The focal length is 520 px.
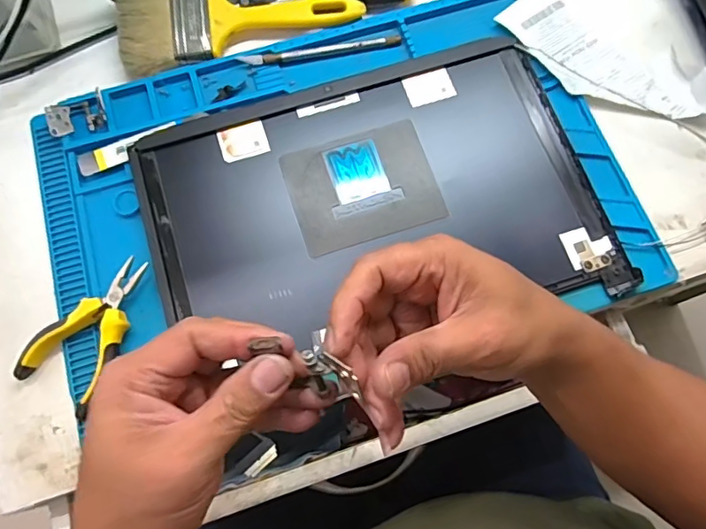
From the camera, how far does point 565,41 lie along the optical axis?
477 millimetres

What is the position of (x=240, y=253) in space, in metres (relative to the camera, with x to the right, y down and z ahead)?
(-0.092, -0.009, 0.422)

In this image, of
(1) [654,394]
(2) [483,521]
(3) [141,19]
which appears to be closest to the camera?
(1) [654,394]

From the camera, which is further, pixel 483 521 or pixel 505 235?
pixel 505 235

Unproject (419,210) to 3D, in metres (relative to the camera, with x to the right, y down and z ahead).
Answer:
(0.056, -0.045, 0.430)

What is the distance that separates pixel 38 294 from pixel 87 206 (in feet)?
0.272

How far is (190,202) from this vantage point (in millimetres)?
430

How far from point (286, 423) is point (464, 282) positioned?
122mm

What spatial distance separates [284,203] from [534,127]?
228 millimetres

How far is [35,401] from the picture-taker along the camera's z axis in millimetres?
396

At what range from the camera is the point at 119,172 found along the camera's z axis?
446mm

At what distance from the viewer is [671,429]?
1.012ft

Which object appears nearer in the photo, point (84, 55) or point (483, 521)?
point (483, 521)

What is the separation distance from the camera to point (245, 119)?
451 mm

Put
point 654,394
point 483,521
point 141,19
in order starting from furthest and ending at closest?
1. point 141,19
2. point 483,521
3. point 654,394

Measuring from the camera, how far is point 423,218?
0.430m

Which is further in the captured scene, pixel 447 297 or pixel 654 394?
pixel 654 394

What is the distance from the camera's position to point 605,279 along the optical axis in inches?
16.17

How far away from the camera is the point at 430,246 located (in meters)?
0.272

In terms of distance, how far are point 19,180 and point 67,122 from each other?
0.067 metres

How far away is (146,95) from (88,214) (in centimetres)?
12.0

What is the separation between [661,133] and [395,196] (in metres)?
0.243

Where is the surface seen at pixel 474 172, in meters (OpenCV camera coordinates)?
(0.104, -0.079, 0.441)
